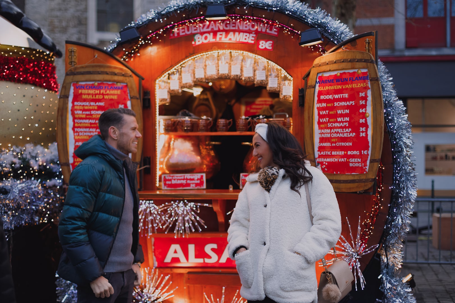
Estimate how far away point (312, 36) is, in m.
4.156
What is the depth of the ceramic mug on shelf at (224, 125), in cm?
484.4
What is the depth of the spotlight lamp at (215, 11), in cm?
427.3
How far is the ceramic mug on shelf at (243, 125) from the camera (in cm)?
473.4
